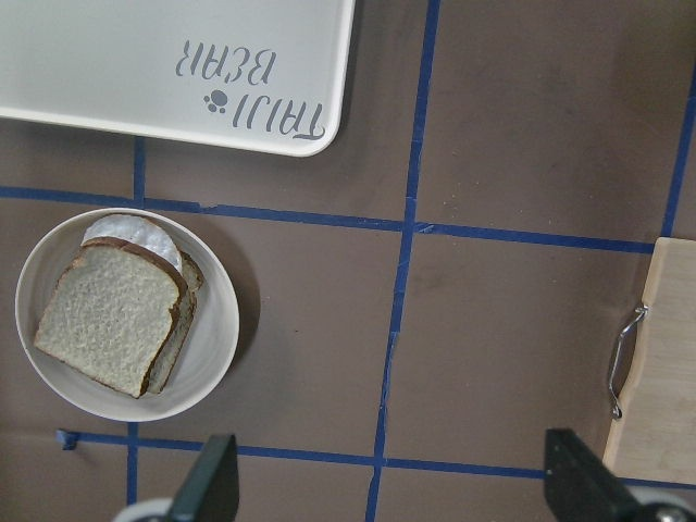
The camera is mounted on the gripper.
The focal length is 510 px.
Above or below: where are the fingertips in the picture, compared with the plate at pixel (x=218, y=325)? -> below
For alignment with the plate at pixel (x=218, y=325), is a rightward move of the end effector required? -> no
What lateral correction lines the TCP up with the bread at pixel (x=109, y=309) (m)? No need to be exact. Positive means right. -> -0.22
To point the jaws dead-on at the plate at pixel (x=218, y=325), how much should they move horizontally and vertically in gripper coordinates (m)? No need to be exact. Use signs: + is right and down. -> (-0.14, 0.04)
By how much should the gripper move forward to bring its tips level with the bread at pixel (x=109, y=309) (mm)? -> 270
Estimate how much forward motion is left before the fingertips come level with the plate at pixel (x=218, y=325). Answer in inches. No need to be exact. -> 12
